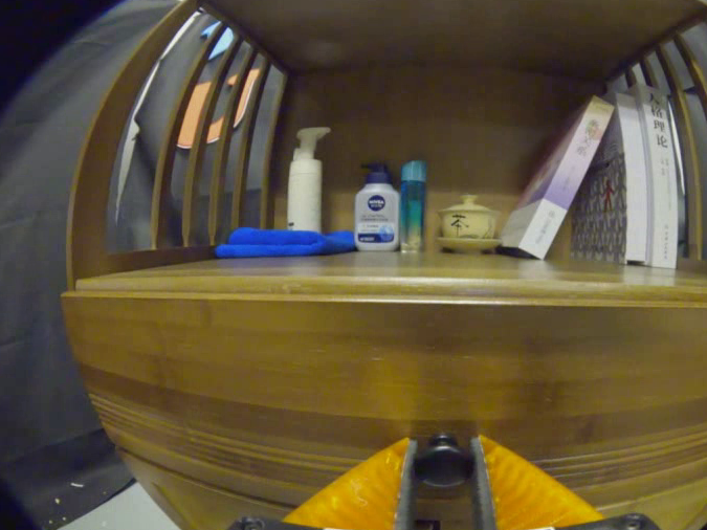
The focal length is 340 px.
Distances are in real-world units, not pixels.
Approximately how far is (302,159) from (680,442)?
19.63 inches

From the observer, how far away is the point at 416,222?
1.454 feet

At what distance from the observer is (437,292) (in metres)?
0.125

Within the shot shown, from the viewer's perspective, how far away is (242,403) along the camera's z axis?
0.483 feet

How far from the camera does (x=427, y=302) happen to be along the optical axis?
12.3 cm

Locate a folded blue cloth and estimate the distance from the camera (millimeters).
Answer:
(280,241), 368 millimeters

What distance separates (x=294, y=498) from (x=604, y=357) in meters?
0.181

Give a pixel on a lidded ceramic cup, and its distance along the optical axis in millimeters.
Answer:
[468, 219], 382 millimeters

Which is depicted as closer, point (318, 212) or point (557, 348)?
point (557, 348)

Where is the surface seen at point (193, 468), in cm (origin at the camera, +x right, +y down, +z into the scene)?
(-11.9, 14.0, 16.1)

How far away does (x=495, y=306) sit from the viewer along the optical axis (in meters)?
0.116

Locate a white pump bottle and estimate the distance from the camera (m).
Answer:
(307, 183), 0.430 m

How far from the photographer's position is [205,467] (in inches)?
6.23

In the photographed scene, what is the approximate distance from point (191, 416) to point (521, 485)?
17.1 centimetres

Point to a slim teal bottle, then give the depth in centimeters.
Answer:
(413, 205), 44.0 centimeters

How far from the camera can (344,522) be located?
0.225ft

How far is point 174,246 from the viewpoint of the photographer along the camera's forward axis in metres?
0.321

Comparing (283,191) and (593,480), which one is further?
(283,191)

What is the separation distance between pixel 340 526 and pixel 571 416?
0.109m

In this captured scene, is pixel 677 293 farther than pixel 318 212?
No

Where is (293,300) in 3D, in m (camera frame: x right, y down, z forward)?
(-0.025, 0.016, 0.137)

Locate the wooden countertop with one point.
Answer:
(435, 277)
